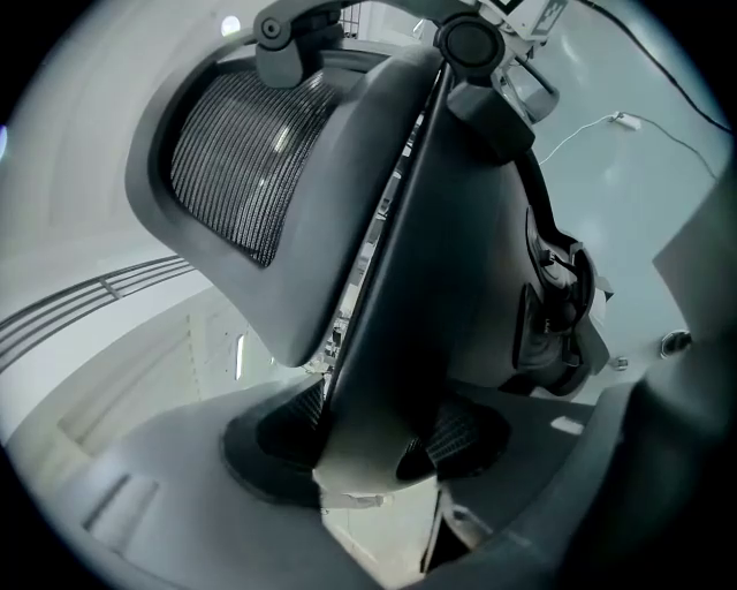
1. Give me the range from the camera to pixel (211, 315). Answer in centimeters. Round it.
190 cm.
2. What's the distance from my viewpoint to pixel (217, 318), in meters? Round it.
2.06 m.
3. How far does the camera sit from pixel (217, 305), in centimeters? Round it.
201 cm.
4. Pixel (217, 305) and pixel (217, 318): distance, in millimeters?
212 mm.
